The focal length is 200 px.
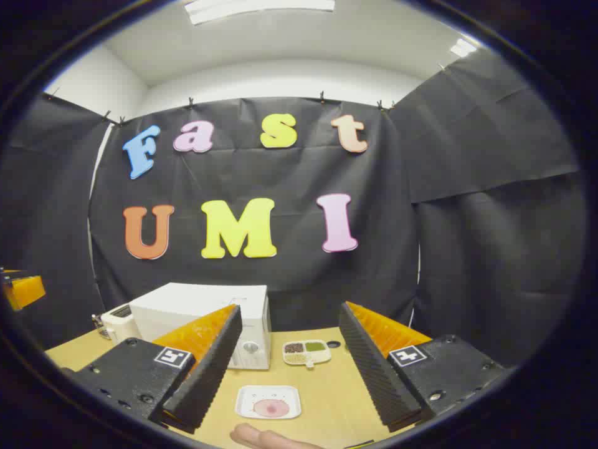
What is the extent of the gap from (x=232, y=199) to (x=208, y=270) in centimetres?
39.9

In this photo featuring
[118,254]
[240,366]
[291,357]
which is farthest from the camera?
[118,254]

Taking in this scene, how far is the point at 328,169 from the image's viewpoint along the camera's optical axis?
967 millimetres

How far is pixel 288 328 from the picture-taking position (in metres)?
0.84

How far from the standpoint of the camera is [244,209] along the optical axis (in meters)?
0.90

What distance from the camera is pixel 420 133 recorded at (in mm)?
807

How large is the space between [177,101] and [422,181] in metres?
1.58

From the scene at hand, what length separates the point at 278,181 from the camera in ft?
3.09

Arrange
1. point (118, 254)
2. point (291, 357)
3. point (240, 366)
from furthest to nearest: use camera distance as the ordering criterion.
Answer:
point (118, 254), point (291, 357), point (240, 366)

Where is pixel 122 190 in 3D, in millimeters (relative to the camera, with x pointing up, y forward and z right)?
(210, 719, -907)

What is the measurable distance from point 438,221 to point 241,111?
1.23m

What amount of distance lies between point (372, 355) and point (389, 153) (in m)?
1.17

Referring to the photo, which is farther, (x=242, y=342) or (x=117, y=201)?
(x=117, y=201)

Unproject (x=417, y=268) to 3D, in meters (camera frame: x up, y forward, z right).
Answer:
(-0.263, 0.924, 0.648)

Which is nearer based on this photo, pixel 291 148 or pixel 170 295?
pixel 170 295

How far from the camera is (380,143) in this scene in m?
1.00

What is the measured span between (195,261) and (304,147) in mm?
851

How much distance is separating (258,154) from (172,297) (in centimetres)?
82.2

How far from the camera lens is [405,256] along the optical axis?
92.7 cm

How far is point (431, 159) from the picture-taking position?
2.522ft

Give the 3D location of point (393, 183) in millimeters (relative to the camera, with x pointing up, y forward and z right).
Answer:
(252, 969, 512)

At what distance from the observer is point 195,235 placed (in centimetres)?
85.8

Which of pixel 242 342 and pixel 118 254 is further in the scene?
pixel 118 254
